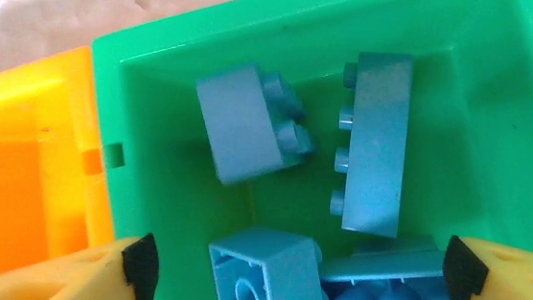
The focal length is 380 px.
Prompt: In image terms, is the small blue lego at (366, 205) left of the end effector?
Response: No

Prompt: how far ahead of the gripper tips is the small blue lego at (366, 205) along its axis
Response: 3.7 centimetres

